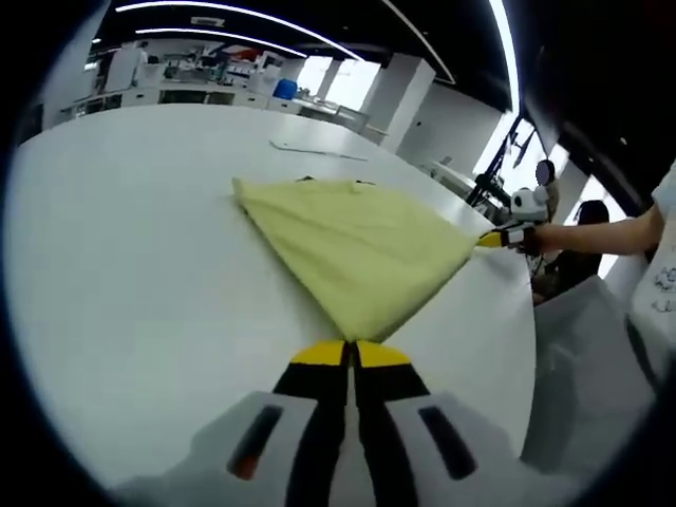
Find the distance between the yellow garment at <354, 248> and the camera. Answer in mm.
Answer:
It's 217 millimetres away.
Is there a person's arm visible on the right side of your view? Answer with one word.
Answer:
Yes
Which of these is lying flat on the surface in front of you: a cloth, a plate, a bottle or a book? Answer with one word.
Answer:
Cloth
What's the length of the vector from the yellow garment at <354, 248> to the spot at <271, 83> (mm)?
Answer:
Just about 2617 millimetres.
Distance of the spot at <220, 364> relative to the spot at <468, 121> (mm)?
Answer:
Looks like 5793 millimetres.
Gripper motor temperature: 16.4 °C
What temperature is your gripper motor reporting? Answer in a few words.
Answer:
16.4 °C
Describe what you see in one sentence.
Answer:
A yellow cloth is spread on a large white table, with a gripper at one corner and a person on the right holding another gripper at a different corner, in a room with strip lights on a dark ceiling.
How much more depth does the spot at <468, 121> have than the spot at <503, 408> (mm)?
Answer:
The spot at <468, 121> sits 3961 millimetres further back.
